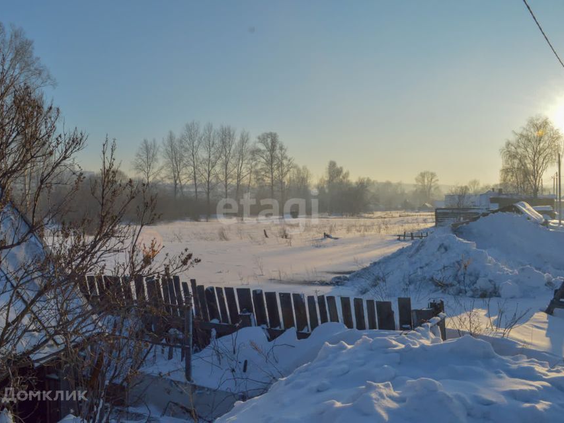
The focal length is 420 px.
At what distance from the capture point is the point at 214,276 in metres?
11.9

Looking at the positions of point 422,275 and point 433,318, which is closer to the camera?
point 433,318

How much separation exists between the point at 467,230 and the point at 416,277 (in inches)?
156

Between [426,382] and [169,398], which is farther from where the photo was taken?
[169,398]

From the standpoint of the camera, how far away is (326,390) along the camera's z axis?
3.06m

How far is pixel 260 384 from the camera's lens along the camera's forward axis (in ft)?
15.6

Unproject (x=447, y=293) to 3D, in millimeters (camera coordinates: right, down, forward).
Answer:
(3219, 1606, 8381)

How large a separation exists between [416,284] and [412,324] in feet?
14.5

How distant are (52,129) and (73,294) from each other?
67.8 inches

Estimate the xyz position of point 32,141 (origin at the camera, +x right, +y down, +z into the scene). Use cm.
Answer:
(-154, -43, 257)

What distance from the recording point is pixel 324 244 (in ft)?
72.4

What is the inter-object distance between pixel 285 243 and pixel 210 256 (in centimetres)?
653

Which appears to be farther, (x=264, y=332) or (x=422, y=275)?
(x=422, y=275)

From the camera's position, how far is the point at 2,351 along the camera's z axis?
2959mm

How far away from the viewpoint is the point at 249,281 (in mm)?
10970

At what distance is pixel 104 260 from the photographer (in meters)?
3.05

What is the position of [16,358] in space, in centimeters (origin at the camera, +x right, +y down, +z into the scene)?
(-185, 103, 291)

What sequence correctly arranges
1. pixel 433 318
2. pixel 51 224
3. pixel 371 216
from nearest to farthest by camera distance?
1. pixel 51 224
2. pixel 433 318
3. pixel 371 216

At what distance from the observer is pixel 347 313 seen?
17.1ft

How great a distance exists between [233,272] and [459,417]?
1060 centimetres

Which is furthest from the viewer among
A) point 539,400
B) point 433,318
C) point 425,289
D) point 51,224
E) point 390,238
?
point 390,238

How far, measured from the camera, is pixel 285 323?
5.54 metres

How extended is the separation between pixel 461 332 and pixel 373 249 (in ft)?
45.7
